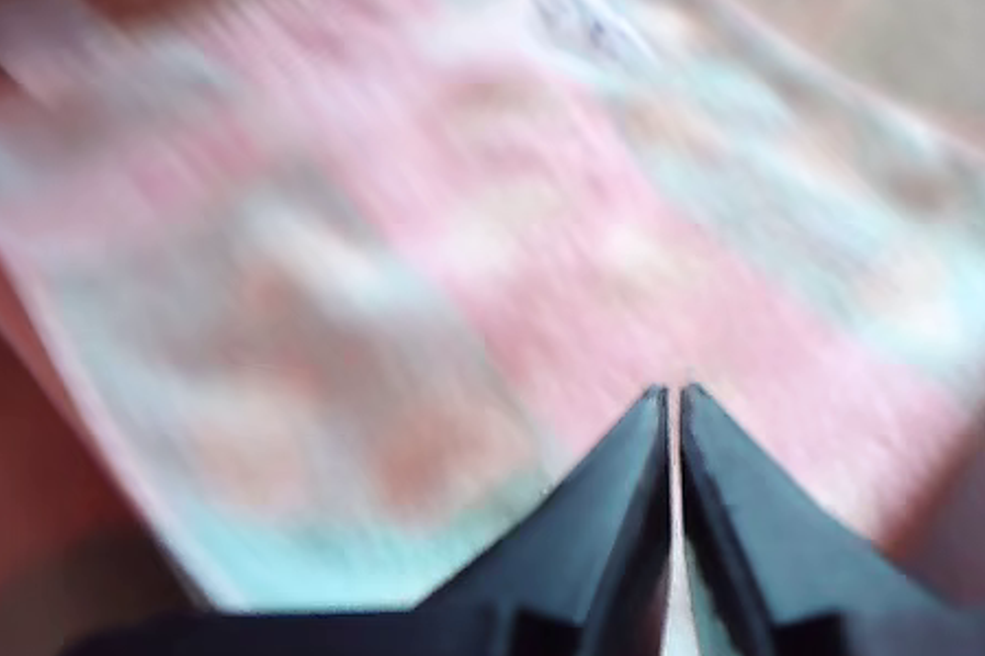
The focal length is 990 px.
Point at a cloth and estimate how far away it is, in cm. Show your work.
Location: (354, 238)
Opposite edges: (93, 439), (922, 123)
Size in the image = √((922 − 93)² + (439 − 123)²) = 887 px
Real size ≈ 26.1 cm
Distance from the camera = focal length × real size ÷ size in the image = 990 × 26.1 ÷ 887 = 29.1 cm
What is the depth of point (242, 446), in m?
0.23
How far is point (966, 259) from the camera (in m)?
0.31
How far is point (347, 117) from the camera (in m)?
0.29
